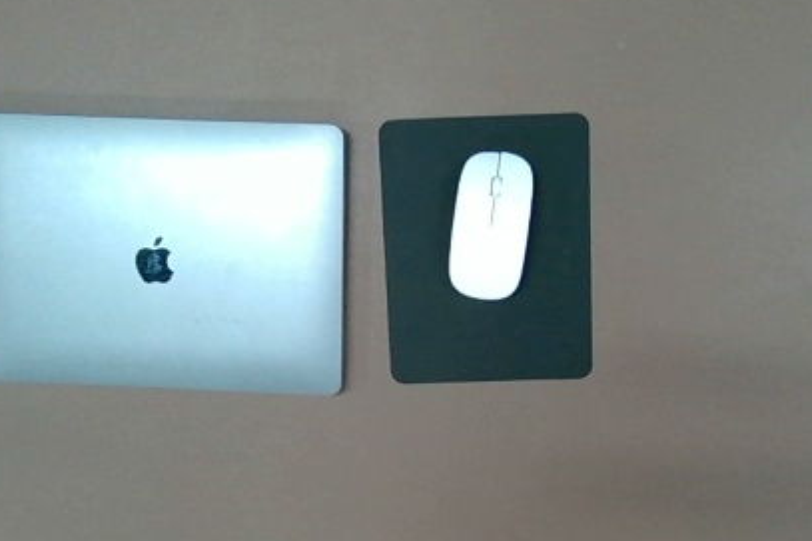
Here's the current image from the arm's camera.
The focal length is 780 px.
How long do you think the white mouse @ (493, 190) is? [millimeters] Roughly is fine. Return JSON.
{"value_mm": 111}
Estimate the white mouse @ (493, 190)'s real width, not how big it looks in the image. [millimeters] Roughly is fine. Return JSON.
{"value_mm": 58}
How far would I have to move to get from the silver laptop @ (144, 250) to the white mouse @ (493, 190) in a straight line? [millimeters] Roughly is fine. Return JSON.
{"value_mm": 281}
